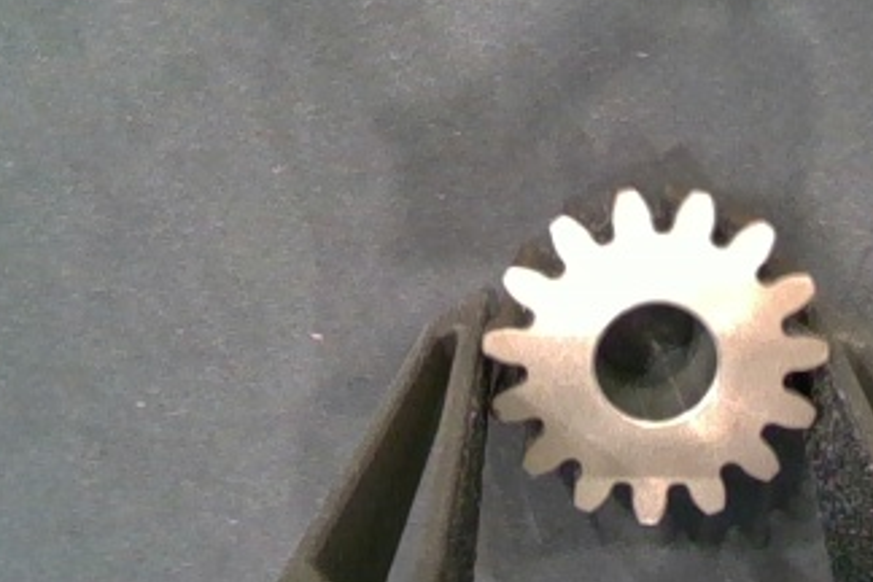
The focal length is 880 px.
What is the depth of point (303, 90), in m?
0.123
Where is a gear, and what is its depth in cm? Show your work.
Position in the image: (656, 278)
Edge pixels: (627, 189), (680, 484)
Apparent span = sqrt((680 - 627)^2 + (484 - 189)^2) = 300 px
True span: about 3.8 cm
Distance from the camera = focal length * true span / apparent span = 880 * 3.8 / 300 = 11.1 cm
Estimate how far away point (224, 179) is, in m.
0.125
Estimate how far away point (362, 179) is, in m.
0.126
